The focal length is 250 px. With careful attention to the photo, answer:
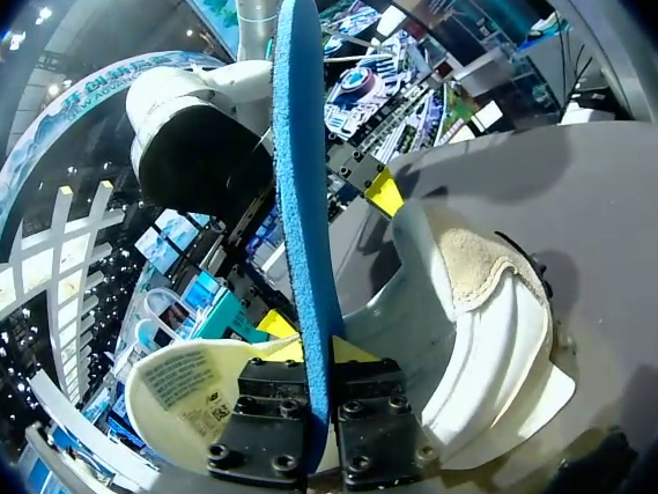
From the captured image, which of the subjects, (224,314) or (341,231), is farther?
(341,231)

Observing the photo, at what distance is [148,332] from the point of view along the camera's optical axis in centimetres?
432.5

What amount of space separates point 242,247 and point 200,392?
4.23 inches

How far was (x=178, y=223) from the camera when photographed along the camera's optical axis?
6264mm

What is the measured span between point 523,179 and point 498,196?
1.38 inches

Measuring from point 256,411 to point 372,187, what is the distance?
0.381 ft

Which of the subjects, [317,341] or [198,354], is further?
[198,354]

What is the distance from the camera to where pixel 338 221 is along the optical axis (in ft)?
2.748

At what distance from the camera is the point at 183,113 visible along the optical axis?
9.5cm

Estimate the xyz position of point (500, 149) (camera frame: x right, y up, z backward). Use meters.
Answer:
(0.239, 0.137, -0.262)

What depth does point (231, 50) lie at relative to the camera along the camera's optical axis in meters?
3.526

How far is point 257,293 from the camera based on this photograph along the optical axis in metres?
0.152

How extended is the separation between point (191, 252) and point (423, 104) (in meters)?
6.863

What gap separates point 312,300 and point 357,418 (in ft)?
0.130

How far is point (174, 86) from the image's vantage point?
6.44 inches

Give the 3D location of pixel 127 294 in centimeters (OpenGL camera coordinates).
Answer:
(-612.7, -143.1, -548.1)

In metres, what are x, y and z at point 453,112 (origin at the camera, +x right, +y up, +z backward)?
(1.230, 1.331, -1.930)

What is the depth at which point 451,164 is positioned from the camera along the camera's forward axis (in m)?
0.371

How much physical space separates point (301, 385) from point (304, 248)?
4.9 centimetres

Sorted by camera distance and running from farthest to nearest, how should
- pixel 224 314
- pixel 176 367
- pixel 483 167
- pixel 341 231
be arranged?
1. pixel 341 231
2. pixel 224 314
3. pixel 483 167
4. pixel 176 367

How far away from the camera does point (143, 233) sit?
228.29 inches

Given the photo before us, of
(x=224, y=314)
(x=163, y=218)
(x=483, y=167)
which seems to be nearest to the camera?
(x=483, y=167)
